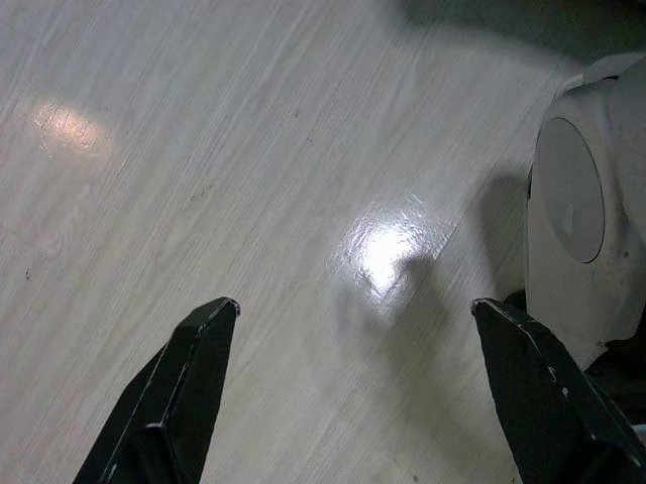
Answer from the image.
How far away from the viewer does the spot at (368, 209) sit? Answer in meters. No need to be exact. Roughly 0.44 m from the viewpoint.
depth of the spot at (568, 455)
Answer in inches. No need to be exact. Approximately 3 in.
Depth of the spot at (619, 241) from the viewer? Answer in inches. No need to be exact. Its depth is about 7 in.
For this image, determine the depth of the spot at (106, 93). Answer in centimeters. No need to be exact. That's 51 cm.
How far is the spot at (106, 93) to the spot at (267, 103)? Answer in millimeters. About 212 mm.
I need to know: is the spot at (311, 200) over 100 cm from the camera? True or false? False
